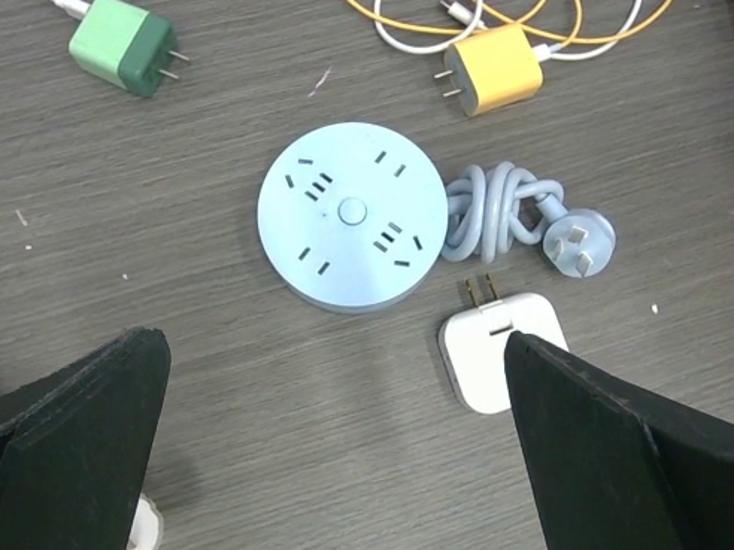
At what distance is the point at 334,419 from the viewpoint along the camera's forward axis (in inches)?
12.54

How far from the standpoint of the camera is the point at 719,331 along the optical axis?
35.2 centimetres

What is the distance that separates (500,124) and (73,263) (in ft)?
0.854

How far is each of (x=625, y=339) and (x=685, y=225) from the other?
82 millimetres

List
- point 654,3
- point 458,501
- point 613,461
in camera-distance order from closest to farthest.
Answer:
point 613,461 < point 458,501 < point 654,3

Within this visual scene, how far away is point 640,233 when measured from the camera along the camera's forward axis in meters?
0.357

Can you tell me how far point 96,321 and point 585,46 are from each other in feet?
1.107

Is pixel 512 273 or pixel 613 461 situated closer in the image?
pixel 613 461

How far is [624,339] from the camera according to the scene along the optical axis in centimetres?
34.4

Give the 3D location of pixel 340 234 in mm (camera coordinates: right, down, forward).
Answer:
(-14, -21, 303)

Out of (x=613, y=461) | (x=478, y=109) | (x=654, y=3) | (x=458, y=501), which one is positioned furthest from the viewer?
(x=654, y=3)

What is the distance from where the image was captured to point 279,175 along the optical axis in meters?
0.308

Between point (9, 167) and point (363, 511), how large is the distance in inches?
10.76

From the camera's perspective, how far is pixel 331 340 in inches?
12.80

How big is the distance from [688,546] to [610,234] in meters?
0.272

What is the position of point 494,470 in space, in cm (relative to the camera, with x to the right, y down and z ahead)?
(7.0, 10.7, 32.4)

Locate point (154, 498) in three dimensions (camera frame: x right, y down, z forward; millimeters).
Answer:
(-111, 117, 302)

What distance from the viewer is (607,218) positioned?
35.6 centimetres

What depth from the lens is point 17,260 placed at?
313 mm

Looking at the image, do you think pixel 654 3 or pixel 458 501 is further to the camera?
pixel 654 3

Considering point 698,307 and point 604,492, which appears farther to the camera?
point 698,307

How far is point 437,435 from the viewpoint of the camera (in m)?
0.323

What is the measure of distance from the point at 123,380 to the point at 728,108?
40.4 centimetres
